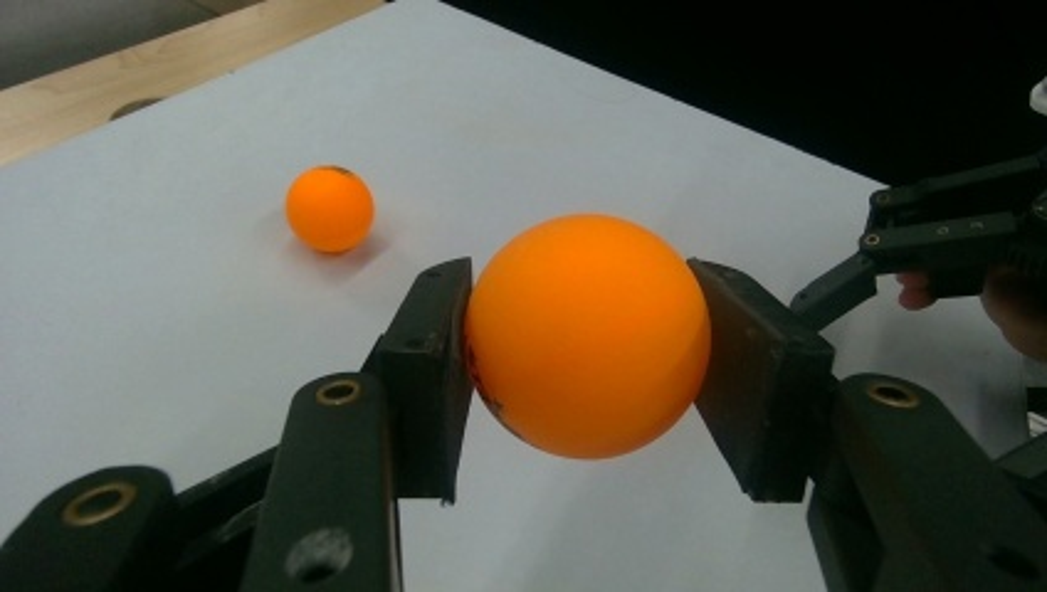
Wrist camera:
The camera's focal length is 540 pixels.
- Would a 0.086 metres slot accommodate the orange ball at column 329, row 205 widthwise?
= yes
